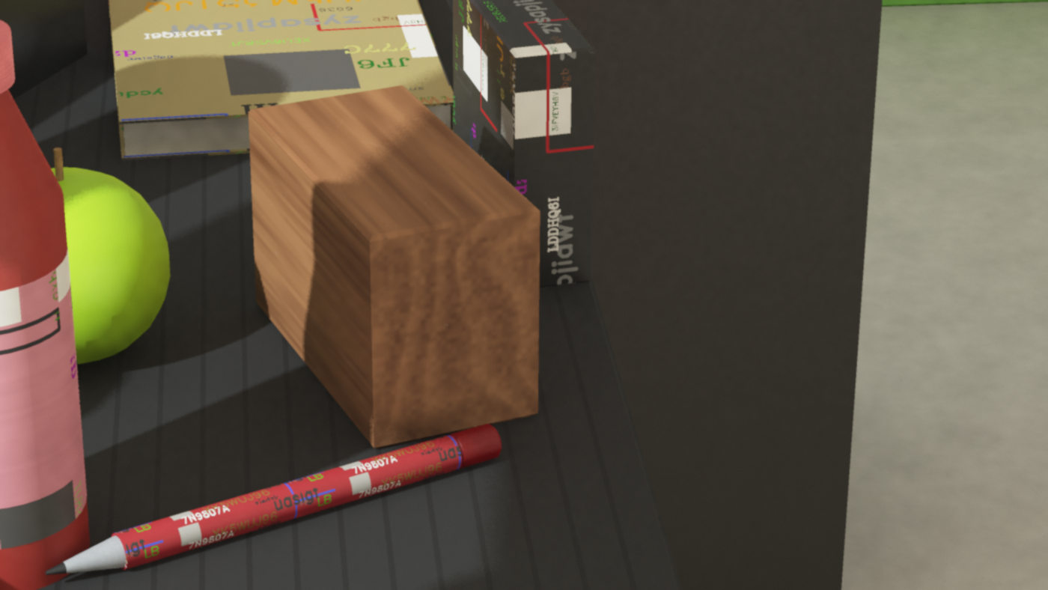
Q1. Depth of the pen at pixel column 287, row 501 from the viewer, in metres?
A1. ~0.757 m.

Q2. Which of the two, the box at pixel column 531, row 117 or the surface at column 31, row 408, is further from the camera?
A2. The box at pixel column 531, row 117.

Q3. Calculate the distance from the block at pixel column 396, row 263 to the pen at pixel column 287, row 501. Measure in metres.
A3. ~0.076 m.

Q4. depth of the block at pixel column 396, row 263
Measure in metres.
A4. ~0.775 m.

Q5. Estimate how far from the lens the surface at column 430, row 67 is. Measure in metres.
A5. ~1.035 m.

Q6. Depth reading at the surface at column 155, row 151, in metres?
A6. ~0.994 m.

